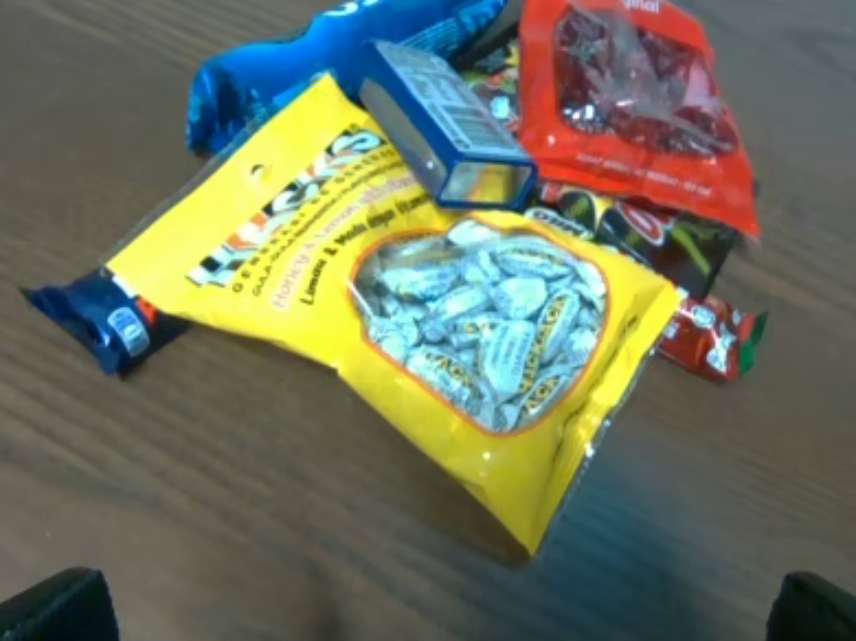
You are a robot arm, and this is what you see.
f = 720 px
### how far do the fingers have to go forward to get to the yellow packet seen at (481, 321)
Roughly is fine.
13 centimetres.

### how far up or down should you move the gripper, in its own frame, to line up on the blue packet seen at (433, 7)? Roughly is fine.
Up by 7 centimetres.

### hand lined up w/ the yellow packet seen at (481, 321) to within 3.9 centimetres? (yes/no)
Yes.

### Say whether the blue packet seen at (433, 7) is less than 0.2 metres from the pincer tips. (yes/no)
No.

